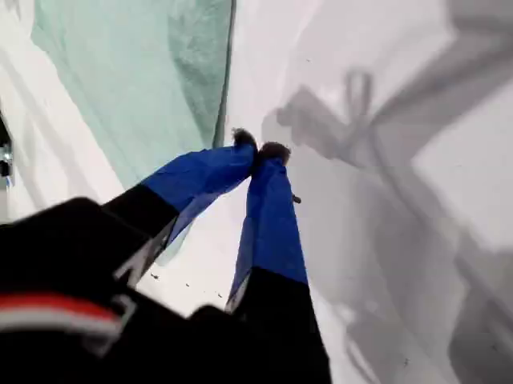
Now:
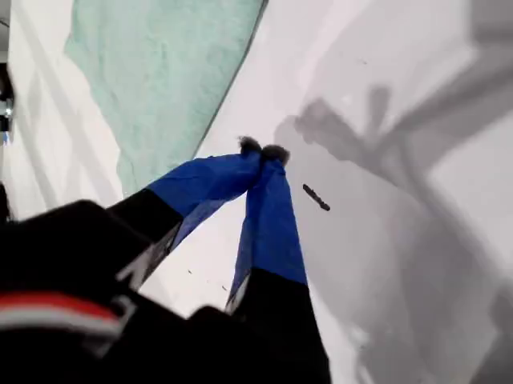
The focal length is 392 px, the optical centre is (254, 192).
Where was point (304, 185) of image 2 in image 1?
hidden
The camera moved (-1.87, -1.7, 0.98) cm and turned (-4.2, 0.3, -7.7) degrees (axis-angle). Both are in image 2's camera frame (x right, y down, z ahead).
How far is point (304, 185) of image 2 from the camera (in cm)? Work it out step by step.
In image 1: hidden, so can't triangulate
Estimated depth ≈ 19.6 cm
